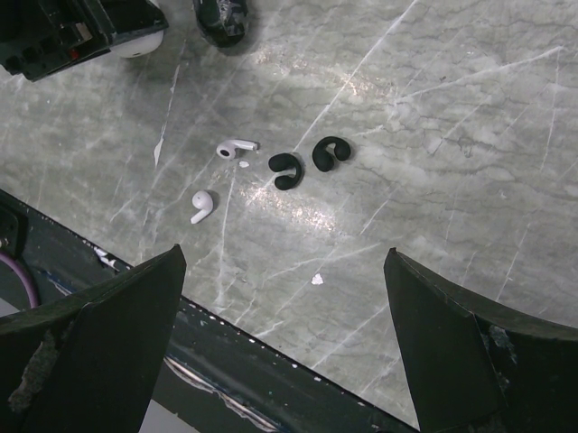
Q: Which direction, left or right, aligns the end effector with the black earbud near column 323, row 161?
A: right
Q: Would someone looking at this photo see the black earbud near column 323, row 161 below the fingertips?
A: no
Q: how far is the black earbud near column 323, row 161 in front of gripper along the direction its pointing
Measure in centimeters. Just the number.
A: 10.4
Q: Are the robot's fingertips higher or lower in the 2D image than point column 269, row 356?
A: higher
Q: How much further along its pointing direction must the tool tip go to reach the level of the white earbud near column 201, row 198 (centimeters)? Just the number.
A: 11.2
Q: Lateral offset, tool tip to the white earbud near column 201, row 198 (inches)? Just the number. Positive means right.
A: -2.8
